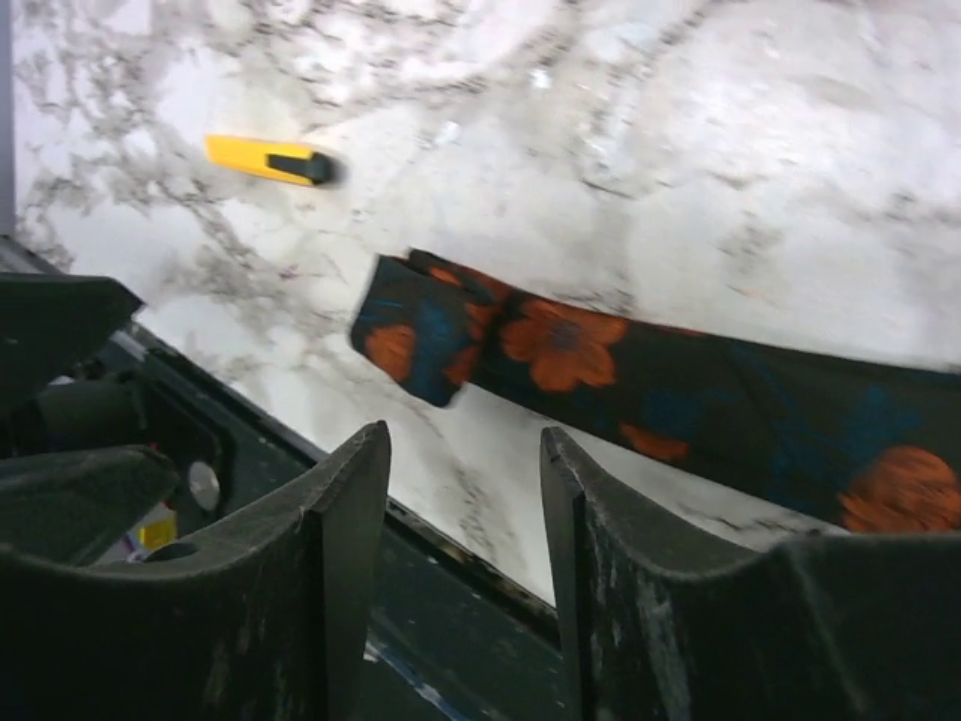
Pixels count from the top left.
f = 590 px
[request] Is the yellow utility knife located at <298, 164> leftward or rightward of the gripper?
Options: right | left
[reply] left
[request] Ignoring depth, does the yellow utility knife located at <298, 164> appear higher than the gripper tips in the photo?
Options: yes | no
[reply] yes
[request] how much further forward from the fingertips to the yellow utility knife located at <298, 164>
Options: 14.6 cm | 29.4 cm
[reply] 14.6 cm
